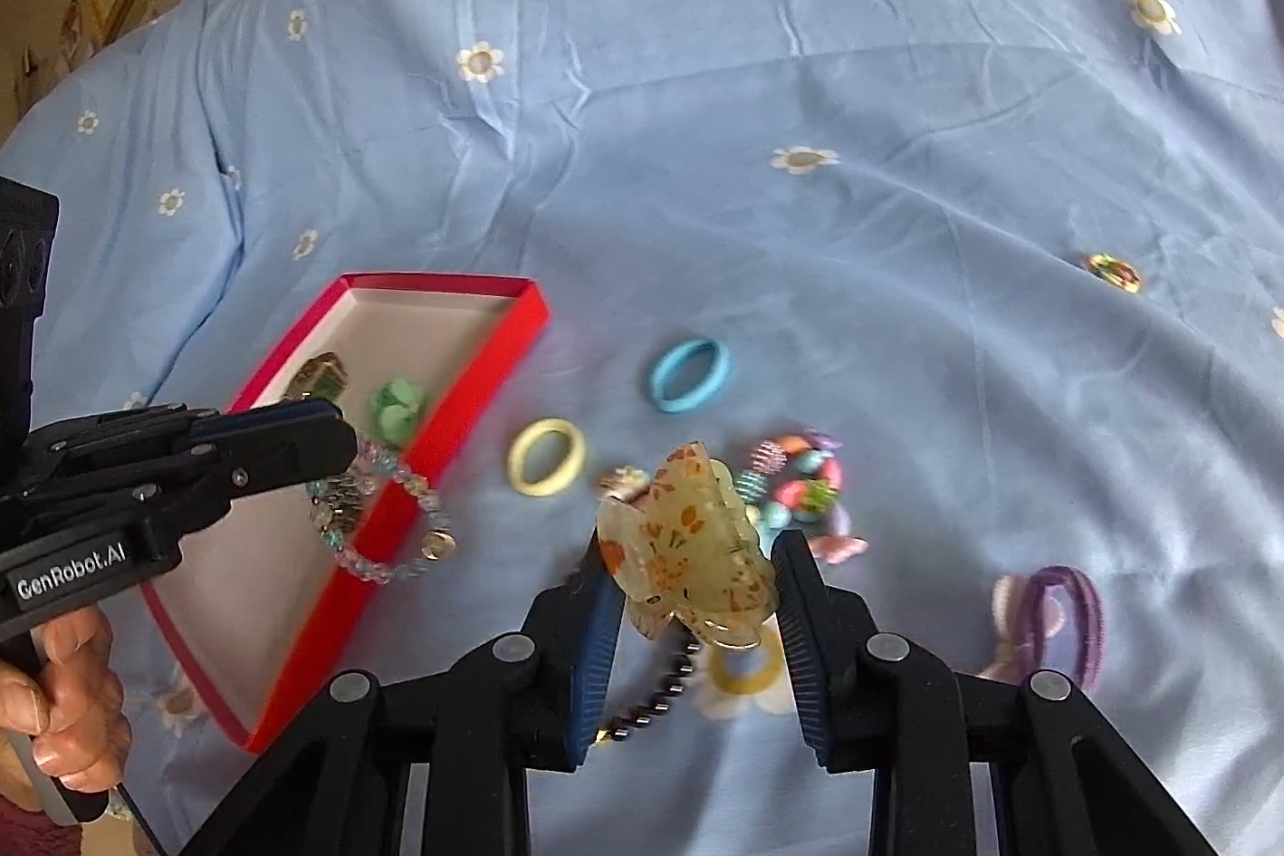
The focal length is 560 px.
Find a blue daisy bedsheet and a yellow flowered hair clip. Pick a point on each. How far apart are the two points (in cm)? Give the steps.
Blue daisy bedsheet: pixel (816, 93), depth ≈ 36.6 cm
Yellow flowered hair clip: pixel (685, 555), depth ≈ 11.0 cm
Gap in the image plane ≈ 27.5 cm
Depth gap = 36.6 - 11.0 = 25.6 cm
Distance = √(gap in the image plane² + depth gap²) = √(27.5² + 25.6²) = 37.6 cm
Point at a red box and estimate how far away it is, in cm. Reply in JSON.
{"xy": [257, 613], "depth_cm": 21.4}
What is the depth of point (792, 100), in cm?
37.5
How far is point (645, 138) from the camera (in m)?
0.413
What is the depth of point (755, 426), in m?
0.223
